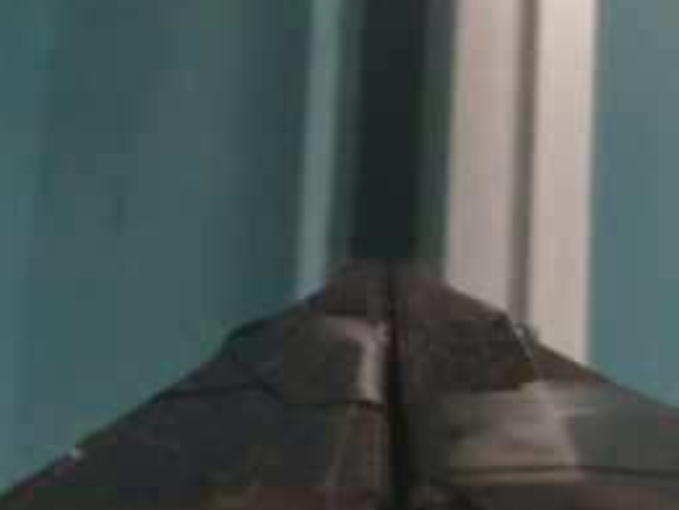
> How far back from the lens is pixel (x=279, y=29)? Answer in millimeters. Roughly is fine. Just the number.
403
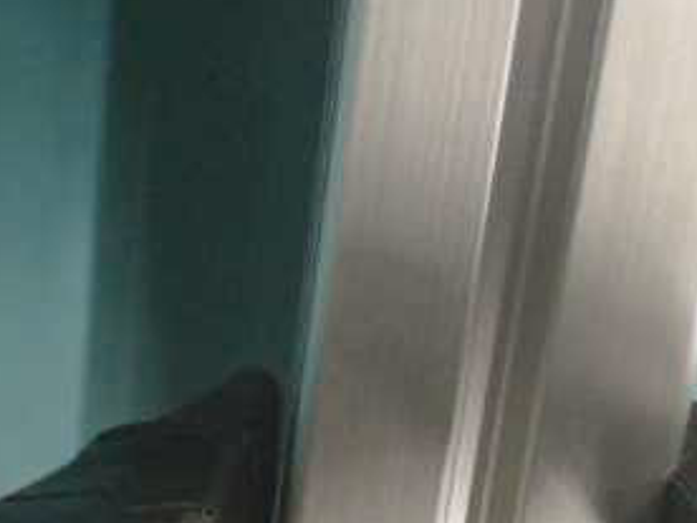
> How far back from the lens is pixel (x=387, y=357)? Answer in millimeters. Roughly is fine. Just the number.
120
